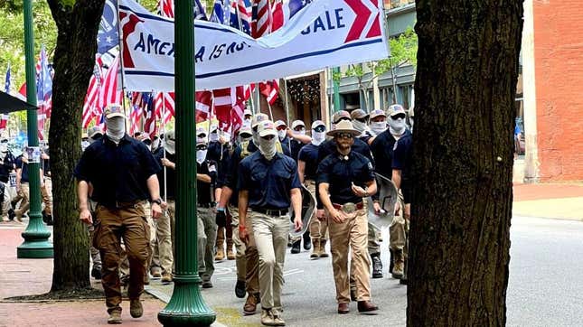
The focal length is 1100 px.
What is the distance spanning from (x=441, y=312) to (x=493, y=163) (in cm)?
68

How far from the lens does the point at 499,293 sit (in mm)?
4727

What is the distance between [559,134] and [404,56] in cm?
572

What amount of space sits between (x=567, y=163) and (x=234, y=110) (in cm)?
1998

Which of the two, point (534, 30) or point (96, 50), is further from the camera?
point (534, 30)

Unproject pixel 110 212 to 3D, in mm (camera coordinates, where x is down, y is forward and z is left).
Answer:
(497, 11070, 1824)

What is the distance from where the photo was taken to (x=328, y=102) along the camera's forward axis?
4972 cm

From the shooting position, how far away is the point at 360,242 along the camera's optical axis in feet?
37.4

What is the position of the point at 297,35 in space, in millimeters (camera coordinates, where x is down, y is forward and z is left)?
(-1477, 12672, -73)

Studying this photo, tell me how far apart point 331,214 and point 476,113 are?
6893mm

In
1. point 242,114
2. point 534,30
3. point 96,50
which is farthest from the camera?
point 534,30

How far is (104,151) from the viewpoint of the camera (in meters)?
11.2

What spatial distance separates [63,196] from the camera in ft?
43.7

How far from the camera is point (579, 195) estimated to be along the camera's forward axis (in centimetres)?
2912

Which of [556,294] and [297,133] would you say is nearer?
[556,294]

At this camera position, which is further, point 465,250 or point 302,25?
point 302,25

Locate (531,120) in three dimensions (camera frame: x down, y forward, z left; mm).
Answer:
(-1390, 35531, -7785)

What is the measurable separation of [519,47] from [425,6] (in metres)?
0.43

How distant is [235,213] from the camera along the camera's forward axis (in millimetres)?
14219

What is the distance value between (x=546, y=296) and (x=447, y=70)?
7.43m

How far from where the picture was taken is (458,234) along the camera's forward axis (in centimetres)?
462

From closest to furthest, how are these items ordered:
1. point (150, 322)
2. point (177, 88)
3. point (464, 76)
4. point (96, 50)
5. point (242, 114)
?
point (464, 76) → point (177, 88) → point (150, 322) → point (96, 50) → point (242, 114)

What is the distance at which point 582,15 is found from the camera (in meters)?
34.9
